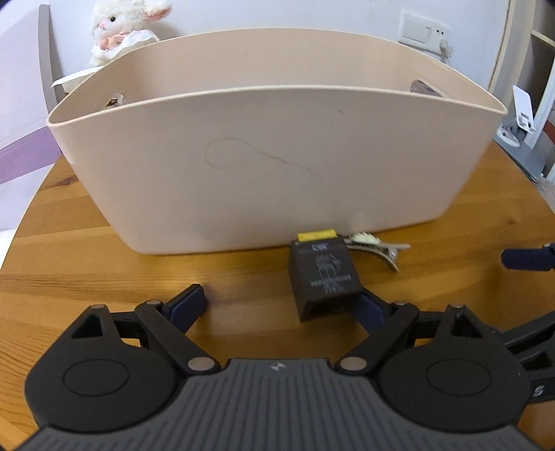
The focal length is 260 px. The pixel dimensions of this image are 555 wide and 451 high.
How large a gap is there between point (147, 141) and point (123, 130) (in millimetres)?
11

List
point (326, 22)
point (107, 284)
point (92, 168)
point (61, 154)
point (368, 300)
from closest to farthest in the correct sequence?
point (92, 168) → point (368, 300) → point (107, 284) → point (61, 154) → point (326, 22)

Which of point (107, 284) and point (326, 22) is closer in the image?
point (107, 284)

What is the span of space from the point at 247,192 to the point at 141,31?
1.319 ft

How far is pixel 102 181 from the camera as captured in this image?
10.2 cm

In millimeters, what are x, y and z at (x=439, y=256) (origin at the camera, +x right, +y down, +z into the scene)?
(127, 25, 176)

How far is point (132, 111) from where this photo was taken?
0.249ft

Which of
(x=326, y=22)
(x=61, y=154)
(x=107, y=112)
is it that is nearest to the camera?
(x=107, y=112)

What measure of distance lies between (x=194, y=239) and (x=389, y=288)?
0.423 feet

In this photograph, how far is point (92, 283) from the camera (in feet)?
0.510

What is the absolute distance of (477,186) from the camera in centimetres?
23.7

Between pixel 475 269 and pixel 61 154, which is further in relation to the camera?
pixel 61 154

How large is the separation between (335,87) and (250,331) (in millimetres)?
132

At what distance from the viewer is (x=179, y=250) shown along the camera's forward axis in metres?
0.157

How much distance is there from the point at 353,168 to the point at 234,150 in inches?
2.20

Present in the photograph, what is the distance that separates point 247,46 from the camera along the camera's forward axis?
22.0 cm

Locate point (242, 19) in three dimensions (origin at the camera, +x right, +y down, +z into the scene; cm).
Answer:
(-7.1, -40.4, 38.6)

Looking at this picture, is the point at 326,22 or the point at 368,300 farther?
the point at 326,22

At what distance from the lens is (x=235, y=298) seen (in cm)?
15.6

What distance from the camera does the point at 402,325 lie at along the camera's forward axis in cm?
7.8

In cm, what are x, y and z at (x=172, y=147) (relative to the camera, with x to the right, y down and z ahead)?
(-4.1, -3.1, 9.2)

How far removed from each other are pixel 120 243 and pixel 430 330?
21.2 cm

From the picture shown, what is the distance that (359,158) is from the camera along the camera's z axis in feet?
0.369
